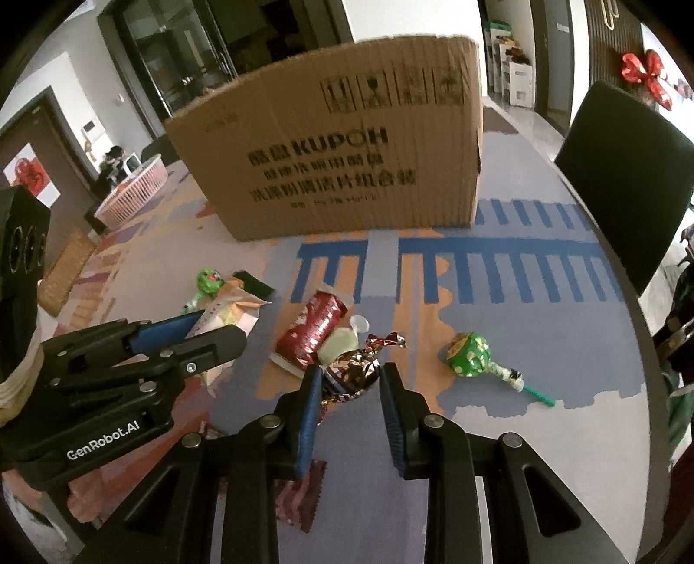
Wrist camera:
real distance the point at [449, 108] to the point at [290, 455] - 0.18 meters
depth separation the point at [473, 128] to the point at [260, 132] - 0.02 meters
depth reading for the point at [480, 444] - 0.07 meters
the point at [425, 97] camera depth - 0.12 meters
